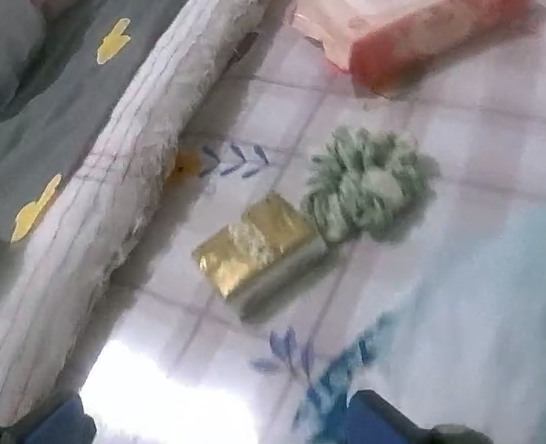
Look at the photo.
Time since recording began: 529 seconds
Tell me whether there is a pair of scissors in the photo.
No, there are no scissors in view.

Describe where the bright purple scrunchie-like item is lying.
It's pale green, beside the gold block.

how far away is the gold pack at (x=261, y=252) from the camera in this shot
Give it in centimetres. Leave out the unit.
36.7

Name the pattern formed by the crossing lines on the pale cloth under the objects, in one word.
Checked

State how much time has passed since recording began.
529 seconds

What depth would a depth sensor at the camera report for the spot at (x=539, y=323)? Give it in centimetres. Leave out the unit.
19.8

